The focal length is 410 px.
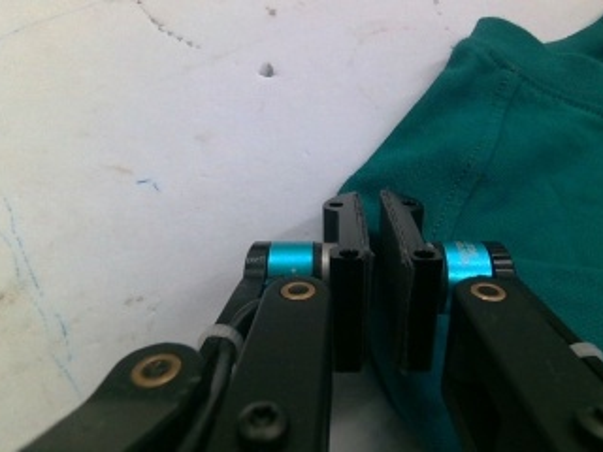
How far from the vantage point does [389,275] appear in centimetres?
8.8

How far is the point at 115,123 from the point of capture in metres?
0.131

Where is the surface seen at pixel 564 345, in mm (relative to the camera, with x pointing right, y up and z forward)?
(39, -18, 58)

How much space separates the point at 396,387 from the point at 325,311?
0.089ft

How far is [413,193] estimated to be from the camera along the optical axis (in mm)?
108

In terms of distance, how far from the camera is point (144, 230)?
0.114m

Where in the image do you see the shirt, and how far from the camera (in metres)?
(594,189), 0.126 metres

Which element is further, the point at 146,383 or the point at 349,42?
the point at 349,42

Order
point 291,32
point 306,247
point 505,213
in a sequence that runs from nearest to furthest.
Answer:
point 306,247
point 505,213
point 291,32

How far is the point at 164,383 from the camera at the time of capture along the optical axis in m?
0.058

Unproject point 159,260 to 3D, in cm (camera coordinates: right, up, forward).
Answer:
(-3.7, -0.9, 11.0)

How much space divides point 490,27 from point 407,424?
14.9cm

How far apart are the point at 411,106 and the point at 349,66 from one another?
2.8 centimetres

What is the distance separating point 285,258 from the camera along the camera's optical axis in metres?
0.086

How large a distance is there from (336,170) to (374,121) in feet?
0.082

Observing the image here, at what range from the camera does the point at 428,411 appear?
80 mm

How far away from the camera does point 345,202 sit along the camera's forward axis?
97 millimetres

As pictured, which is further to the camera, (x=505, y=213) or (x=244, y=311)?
(x=505, y=213)
